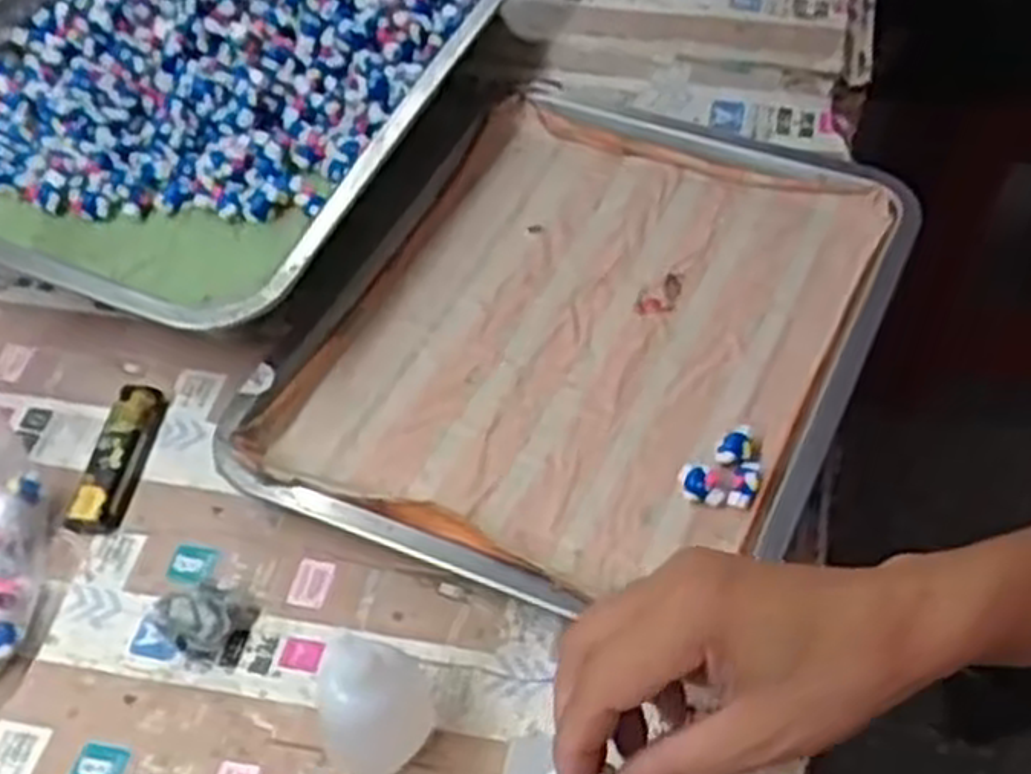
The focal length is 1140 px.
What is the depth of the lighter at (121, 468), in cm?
53.8
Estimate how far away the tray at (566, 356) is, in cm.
57.3
